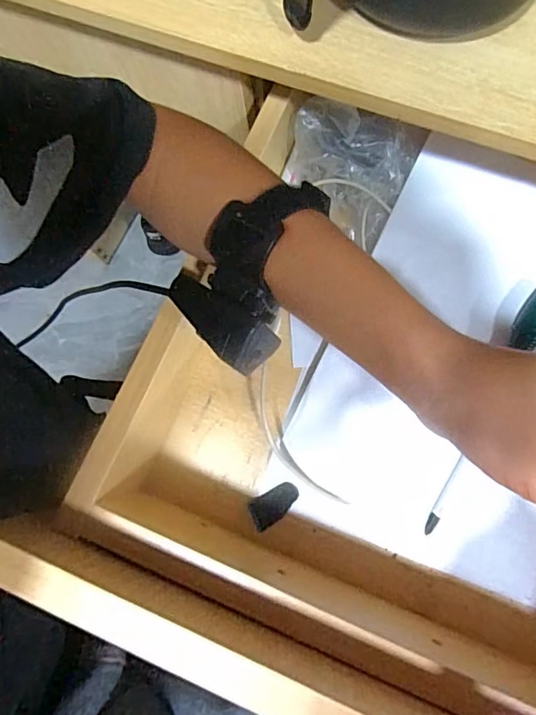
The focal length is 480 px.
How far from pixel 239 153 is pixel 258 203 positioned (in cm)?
4.3

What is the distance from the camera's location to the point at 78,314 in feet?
3.387

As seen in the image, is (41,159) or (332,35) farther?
(332,35)

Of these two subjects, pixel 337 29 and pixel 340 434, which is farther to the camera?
pixel 340 434

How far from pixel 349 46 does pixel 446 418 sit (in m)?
0.231

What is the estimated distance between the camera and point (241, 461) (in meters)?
0.381

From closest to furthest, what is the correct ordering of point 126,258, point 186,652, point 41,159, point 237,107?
point 41,159
point 186,652
point 237,107
point 126,258

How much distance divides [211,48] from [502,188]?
248mm

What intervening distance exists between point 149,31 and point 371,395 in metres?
0.295

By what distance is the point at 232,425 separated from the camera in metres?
0.387

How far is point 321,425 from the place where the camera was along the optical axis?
0.374 meters

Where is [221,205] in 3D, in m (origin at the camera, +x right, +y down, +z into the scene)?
(-0.025, -0.086, 0.262)

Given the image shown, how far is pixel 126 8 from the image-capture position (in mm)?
286

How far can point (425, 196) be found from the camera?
0.363 meters

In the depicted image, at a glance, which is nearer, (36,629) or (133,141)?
(133,141)

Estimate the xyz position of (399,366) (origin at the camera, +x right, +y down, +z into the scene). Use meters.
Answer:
(0.062, 0.003, 0.225)

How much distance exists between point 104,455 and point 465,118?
29.4 cm

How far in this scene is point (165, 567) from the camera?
295 millimetres

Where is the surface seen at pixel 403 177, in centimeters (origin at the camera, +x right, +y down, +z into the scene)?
(11.2, -14.8, 36.8)

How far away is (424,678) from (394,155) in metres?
0.327

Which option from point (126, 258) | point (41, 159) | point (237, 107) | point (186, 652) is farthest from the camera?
point (126, 258)

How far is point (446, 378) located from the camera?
0.688 feet

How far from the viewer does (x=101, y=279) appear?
1056mm
